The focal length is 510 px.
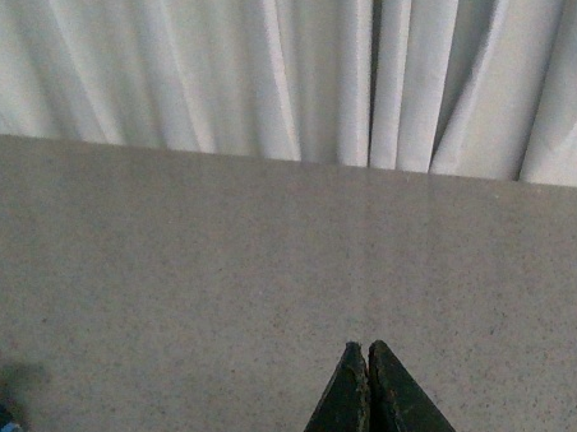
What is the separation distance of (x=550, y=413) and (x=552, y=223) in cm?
23.7

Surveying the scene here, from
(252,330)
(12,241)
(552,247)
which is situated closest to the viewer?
(252,330)

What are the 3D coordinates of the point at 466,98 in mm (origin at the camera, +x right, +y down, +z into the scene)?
(184, -121, 519)

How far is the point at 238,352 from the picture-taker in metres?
0.389

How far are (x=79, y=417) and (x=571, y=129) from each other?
50.7cm

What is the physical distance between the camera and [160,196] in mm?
607

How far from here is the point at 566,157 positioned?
1.706 ft

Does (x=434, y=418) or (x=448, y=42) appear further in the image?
(x=448, y=42)

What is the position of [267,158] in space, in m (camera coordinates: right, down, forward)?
(-0.027, -0.075, 0.674)

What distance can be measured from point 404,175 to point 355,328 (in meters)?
0.263

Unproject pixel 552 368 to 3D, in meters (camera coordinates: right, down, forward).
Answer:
(0.190, 0.111, 0.348)

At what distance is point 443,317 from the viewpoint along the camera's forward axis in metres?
0.403

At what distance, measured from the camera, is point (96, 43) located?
66.2 cm

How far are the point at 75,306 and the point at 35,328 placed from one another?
0.035 metres

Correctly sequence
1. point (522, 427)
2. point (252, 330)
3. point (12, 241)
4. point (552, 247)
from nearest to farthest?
1. point (522, 427)
2. point (252, 330)
3. point (552, 247)
4. point (12, 241)

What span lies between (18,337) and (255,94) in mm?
362

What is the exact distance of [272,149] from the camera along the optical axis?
655 millimetres

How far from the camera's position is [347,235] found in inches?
20.24

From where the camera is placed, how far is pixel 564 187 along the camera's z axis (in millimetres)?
548

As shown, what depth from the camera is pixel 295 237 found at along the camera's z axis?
51.7 cm

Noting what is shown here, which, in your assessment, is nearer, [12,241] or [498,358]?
[498,358]

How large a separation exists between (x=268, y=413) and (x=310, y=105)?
1.275 ft

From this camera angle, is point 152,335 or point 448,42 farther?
point 448,42
